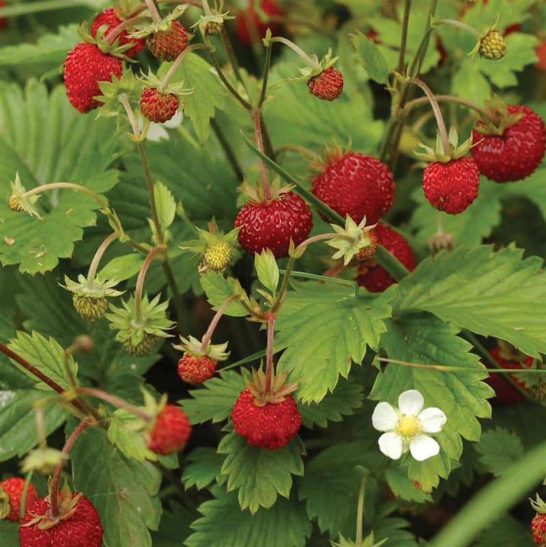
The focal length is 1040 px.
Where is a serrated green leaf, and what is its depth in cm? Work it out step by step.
Pixel: (435, 386)
Endpoints: (415, 315), (447, 475)
Size in the image = sqrt((447 - 415)^2 + (475 - 315)^2) = 163 px
Physical size ≈ 3.2 cm
Depth = focal length * physical size / size in the image = 1040 * 3.2 / 163 = 20.4 cm
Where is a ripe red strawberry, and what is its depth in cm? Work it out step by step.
Pixel: (355, 186)
Endpoints: (321, 173), (392, 200)
Size in the image = sqrt((392 - 321)^2 + (200 - 173)^2) = 76 px
Physical size ≈ 1.6 cm
Depth = focal length * physical size / size in the image = 1040 * 1.6 / 76 = 21.9 cm
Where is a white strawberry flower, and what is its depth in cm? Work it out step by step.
Pixel: (408, 427)
Endpoints: (373, 414), (439, 444)
Size in the image = sqrt((439 - 373)^2 + (444 - 414)^2) = 72 px
Physical size ≈ 1.4 cm
Depth = focal length * physical size / size in the image = 1040 * 1.4 / 72 = 20.2 cm
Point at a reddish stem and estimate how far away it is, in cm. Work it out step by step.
Pixel: (61, 463)
Endpoints: (51, 517), (87, 418)
Size in the image = sqrt((87 - 51)^2 + (517 - 418)^2) = 105 px
Physical size ≈ 1.9 cm
Depth = focal length * physical size / size in the image = 1040 * 1.9 / 105 = 18.8 cm
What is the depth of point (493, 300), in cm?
21.8
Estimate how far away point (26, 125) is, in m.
0.266
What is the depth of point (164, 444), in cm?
16.2
